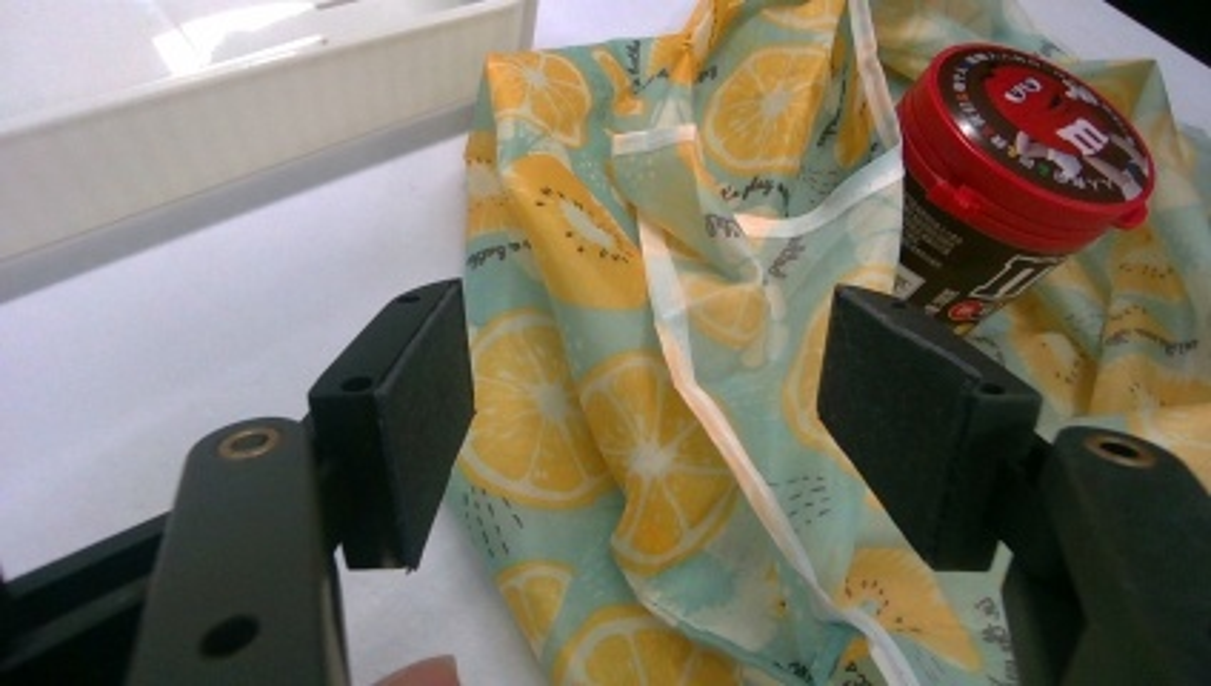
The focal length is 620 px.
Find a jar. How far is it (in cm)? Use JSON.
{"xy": [1006, 172], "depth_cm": 14.8}
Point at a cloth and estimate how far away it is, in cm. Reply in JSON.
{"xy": [601, 287], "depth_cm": 14.5}
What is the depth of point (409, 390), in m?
0.078
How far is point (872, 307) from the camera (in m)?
0.096
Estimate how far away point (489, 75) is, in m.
0.175
